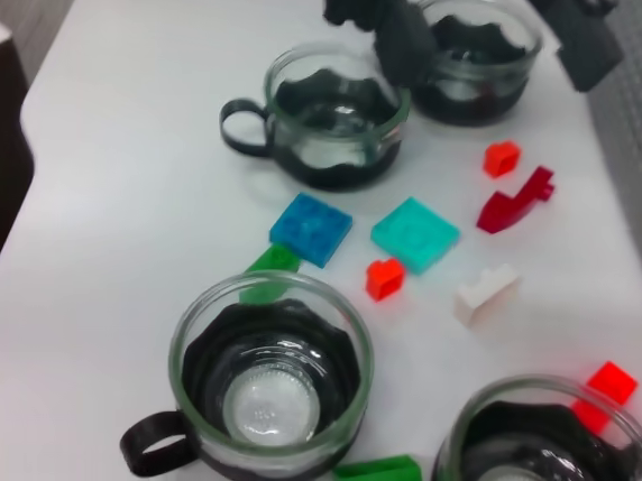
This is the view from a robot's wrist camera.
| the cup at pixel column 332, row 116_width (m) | 0.077 |
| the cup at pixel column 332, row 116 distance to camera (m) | 0.388 |
